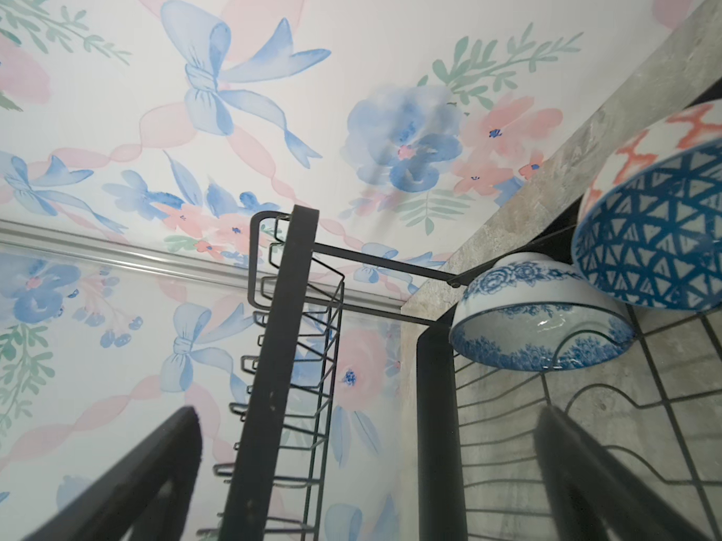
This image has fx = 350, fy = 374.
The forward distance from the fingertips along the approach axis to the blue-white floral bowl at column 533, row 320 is 6.7 in.
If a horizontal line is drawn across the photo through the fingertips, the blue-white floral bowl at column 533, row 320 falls above it.
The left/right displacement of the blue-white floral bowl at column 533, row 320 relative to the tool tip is 5.6 in to the right.
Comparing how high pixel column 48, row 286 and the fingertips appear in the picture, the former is higher.
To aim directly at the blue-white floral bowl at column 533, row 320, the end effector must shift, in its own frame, down.
